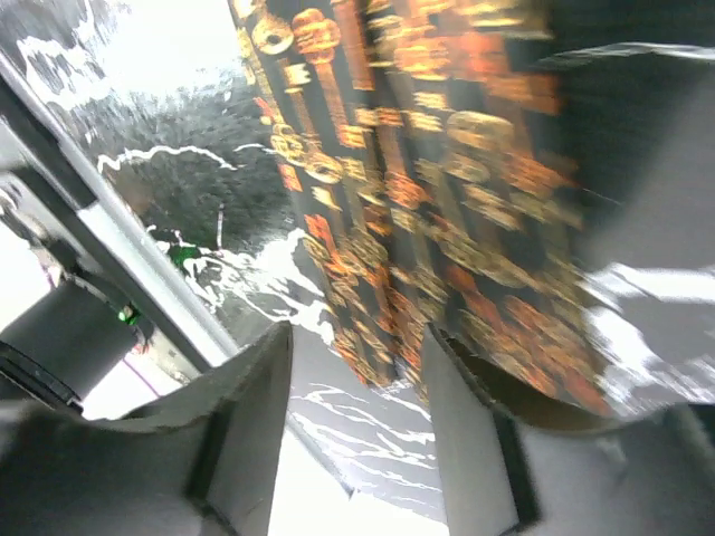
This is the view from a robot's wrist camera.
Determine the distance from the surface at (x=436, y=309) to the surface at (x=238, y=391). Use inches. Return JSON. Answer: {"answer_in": 3.6}
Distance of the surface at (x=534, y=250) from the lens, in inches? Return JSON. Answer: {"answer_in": 4.9}
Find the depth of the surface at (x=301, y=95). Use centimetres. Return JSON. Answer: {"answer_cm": 11.8}
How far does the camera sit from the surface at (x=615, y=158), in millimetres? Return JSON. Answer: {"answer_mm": 98}
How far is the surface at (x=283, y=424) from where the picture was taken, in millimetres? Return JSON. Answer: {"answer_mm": 126}
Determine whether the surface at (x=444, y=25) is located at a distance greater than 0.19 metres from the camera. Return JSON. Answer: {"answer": false}
